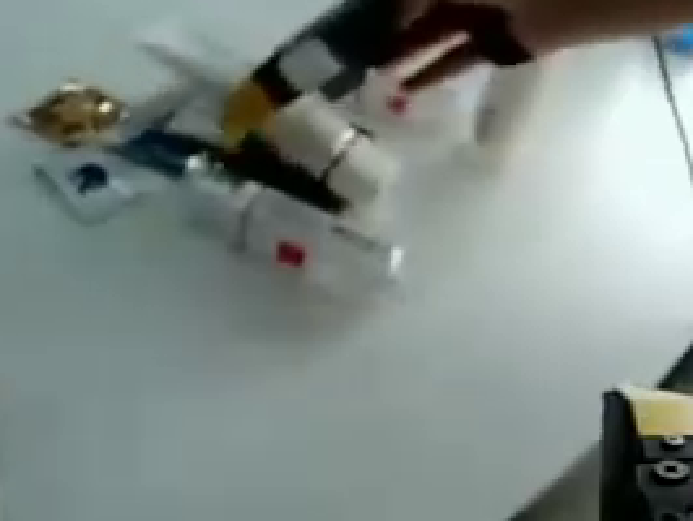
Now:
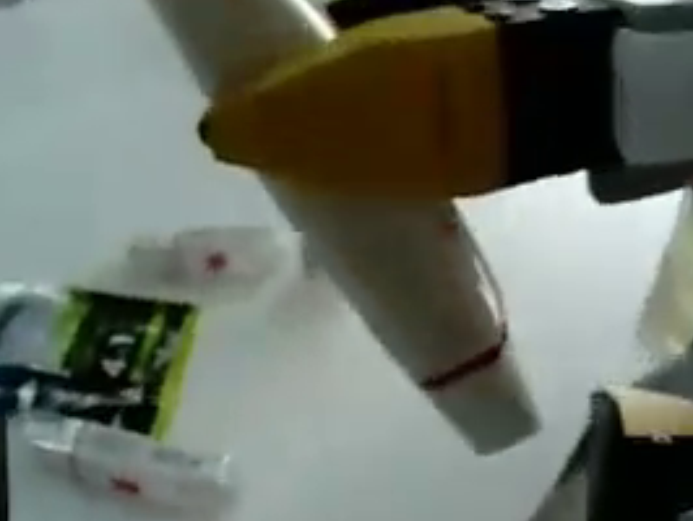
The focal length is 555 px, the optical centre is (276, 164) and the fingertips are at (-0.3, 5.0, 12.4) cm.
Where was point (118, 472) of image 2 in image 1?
[289, 238]
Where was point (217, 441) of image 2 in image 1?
[391, 236]
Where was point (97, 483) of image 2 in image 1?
[262, 248]
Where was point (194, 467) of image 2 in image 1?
[367, 251]
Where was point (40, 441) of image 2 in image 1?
[211, 196]
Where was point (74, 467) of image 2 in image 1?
[243, 227]
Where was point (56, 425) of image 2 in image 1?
[230, 187]
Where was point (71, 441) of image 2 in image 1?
[246, 201]
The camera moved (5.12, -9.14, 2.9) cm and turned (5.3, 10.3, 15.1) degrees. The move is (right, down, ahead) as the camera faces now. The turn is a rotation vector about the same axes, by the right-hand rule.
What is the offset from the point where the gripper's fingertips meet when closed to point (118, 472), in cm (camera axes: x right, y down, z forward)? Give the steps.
Match in image 1: (289, 238)
Lens distortion: too large to triangulate
Depth by eye ≈ 24.2 cm
Right of the camera ≈ -8.0 cm
Down from the camera ≈ 15.6 cm
Offset = (right, down, depth) − fingertips = (-8.0, 15.6, 24.2) − (-0.3, 5.0, 12.4) = (-7.7, 10.6, 11.8) cm
Would the fingertips close on that exact spot? no
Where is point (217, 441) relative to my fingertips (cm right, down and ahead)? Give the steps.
Match in image 1: (391, 236)
Lens distortion: too large to triangulate
Depth by eye ≈ 28.6 cm
Right of the camera ≈ -3.3 cm
Down from the camera ≈ 15.7 cm
Offset = (right, down, depth) − fingertips = (-3.3, 15.7, 28.6) − (-0.3, 5.0, 12.4) = (-3.0, 10.7, 16.2) cm
Would the fingertips close on that exact spot? no
